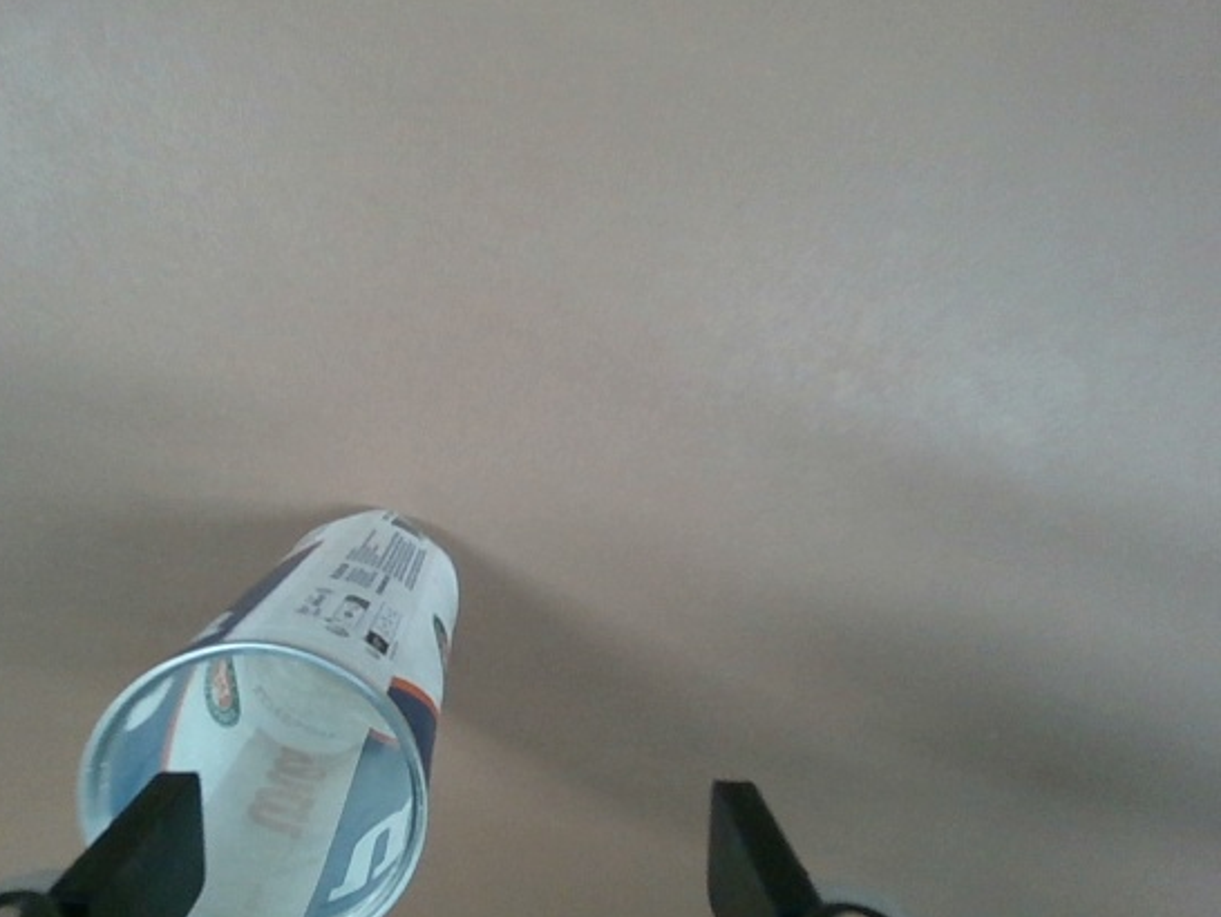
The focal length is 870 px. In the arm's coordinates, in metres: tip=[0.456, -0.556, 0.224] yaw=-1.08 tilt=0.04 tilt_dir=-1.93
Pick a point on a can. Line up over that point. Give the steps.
Can: at (294, 654)
Where the gripper would land: (476, 579)
Offset right in the picture ≈ -0.037 m
Offset up in the picture ≈ 0.026 m, ignoring height (the point only appears below the landing spot because of the viewpoint)
Picture right, in the arm's axes = (cos(yaw), sin(yaw)) = (cos(-1.08), sin(-1.08)) = (0.471, -0.882)
Picture up, in the arm's axes = (-sin(yaw), cos(yaw)) = (0.882, 0.471)
Move = offset right × picture right + offset up × picture up = -0.037 × (0.471, -0.882) + 0.026 × (0.882, 0.471) = (0.006, 0.045) m
New position = tip + move = (0.456, -0.556) + (0.006, 0.045) = (0.462, -0.511) m
Distance to move = √(0.006² + 0.045²) = 0.045 m
Lined up to begin with (within 0.02 m)? 0.045 ≥ 0.02, so no
